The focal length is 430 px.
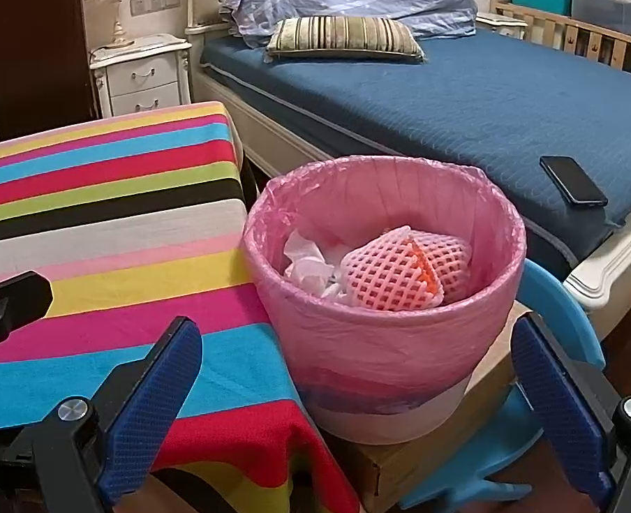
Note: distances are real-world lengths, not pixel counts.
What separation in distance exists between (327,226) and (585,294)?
451 mm

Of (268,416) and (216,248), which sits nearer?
(268,416)

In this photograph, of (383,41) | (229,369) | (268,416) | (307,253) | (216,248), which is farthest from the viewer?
(383,41)

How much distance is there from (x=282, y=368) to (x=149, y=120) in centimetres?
51.7

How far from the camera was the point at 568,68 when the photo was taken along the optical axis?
1.499 metres

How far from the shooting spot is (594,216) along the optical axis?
637 mm

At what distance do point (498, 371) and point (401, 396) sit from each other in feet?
0.839

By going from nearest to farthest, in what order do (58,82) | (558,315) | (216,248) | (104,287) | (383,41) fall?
1. (104,287)
2. (216,248)
3. (558,315)
4. (58,82)
5. (383,41)

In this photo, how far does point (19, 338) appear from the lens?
0.279m

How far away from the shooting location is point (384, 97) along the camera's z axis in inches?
42.27

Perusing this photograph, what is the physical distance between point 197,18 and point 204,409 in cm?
216.2

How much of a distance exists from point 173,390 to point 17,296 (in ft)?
0.234

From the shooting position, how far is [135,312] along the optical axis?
0.307m

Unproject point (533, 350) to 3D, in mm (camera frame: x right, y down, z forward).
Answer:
(56, 26, 101)

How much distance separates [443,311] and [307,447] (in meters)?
0.124

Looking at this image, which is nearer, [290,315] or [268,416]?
[268,416]

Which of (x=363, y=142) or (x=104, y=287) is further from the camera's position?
(x=363, y=142)

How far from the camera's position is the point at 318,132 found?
121.7 centimetres

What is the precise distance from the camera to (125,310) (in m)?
0.309

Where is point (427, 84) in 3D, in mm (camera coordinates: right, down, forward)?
(328, -509, 1175)

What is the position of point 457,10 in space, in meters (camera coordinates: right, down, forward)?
(0.735, -1.295, 1.920)

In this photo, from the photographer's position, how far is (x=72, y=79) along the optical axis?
0.849 m

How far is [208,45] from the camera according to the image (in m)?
1.902
